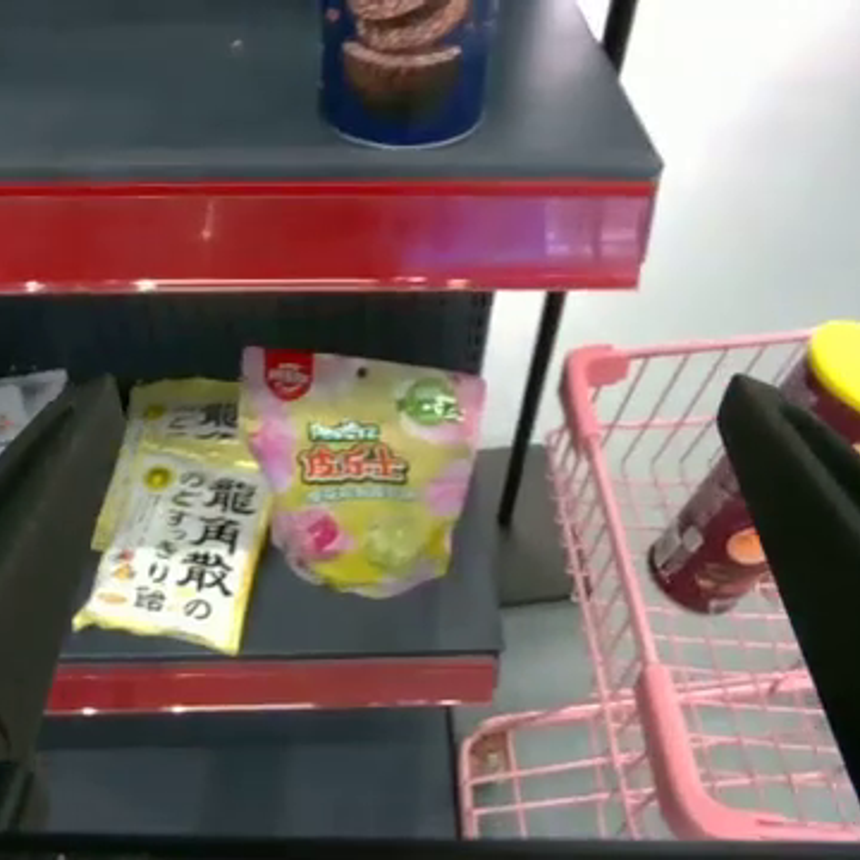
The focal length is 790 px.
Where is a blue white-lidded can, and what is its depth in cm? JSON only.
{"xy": [409, 46], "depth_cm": 25.9}
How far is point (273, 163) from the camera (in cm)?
28.0
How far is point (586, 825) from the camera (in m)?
0.93
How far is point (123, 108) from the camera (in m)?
0.31
